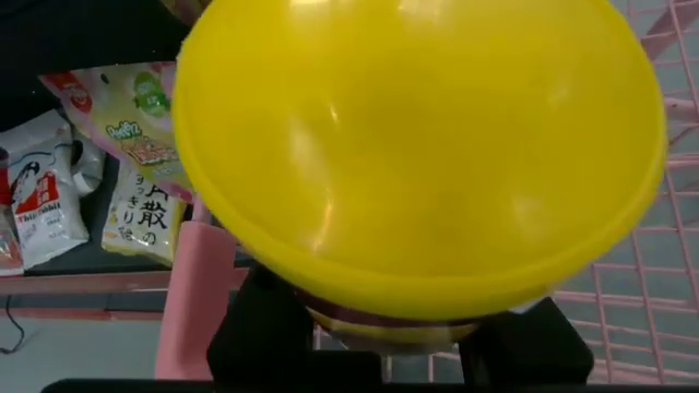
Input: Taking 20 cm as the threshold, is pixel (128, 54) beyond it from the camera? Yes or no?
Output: yes
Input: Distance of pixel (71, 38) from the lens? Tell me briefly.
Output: Maybe 47.3 cm.
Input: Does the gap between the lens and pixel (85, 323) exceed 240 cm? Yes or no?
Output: no
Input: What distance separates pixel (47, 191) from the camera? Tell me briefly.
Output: 51.3 cm.
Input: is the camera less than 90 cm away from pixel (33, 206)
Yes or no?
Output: yes
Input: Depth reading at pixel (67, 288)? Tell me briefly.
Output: 54.5 cm from the camera.
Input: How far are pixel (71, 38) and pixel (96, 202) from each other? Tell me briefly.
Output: They're about 22.8 cm apart.
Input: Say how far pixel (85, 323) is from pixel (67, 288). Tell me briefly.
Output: ~73.4 cm
